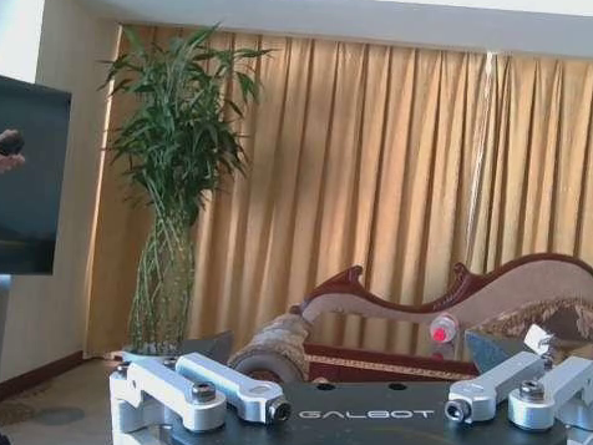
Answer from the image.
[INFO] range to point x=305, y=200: 10.8 feet
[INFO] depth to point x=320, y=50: 10.8 feet
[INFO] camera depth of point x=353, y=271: 8.6 feet
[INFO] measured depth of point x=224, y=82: 11.1 feet
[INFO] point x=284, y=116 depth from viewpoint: 10.9 feet
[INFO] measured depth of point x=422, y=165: 10.4 feet
